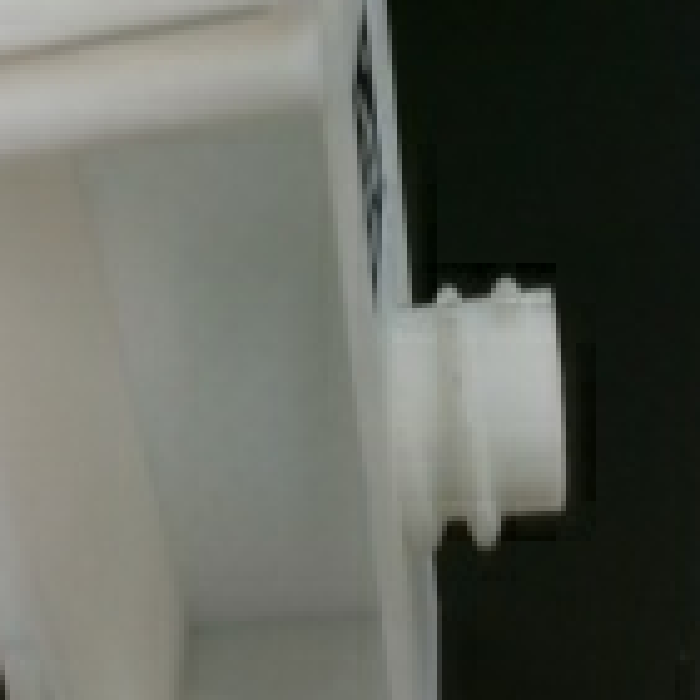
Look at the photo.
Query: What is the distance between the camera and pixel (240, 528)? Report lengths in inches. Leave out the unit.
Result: 7.4
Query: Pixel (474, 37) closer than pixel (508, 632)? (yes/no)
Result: no
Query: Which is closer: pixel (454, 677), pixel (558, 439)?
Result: pixel (558, 439)
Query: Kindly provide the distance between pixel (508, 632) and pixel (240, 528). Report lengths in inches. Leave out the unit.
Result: 2.6
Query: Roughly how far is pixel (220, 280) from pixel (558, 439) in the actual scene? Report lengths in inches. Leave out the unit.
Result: 2.8
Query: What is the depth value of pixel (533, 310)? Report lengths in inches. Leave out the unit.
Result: 5.2
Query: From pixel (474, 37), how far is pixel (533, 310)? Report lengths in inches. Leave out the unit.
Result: 7.9
